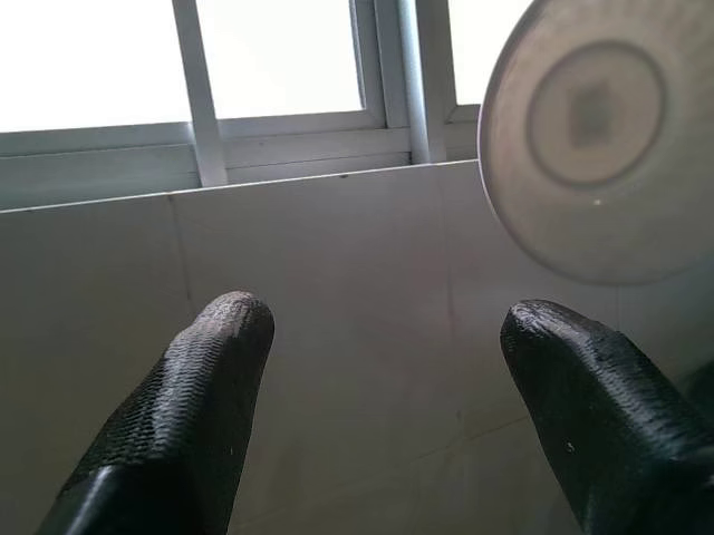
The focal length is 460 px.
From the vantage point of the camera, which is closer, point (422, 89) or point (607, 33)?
point (607, 33)

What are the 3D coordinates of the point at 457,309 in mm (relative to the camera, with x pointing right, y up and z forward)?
(77, -34, 364)

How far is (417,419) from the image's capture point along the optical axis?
14.35 inches

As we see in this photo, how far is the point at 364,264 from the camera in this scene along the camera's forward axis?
0.33 m

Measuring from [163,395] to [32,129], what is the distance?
33.8cm

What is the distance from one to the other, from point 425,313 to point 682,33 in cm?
22.7

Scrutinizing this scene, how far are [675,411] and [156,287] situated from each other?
0.881 feet

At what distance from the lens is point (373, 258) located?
12.88 inches

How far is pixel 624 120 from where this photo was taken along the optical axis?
0.810ft

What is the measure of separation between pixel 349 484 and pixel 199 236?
218mm

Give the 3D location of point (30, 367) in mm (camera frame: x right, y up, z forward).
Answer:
(-184, -56, 252)

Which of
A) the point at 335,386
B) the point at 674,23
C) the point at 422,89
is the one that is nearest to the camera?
the point at 674,23

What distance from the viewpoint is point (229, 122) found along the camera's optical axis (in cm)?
35.8

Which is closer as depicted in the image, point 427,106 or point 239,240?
point 239,240

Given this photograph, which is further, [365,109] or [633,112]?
[365,109]

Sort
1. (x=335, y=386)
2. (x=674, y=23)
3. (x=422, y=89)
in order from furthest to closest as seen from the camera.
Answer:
(x=422, y=89) → (x=335, y=386) → (x=674, y=23)

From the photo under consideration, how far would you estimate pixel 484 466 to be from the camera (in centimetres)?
40.0

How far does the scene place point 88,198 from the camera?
32.5cm

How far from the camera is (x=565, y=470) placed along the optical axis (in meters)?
0.08

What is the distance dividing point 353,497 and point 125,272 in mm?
235

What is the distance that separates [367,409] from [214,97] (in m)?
0.27

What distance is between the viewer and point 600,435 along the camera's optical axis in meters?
0.07

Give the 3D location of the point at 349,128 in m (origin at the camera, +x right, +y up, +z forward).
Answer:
(-0.010, 0.122, 0.402)
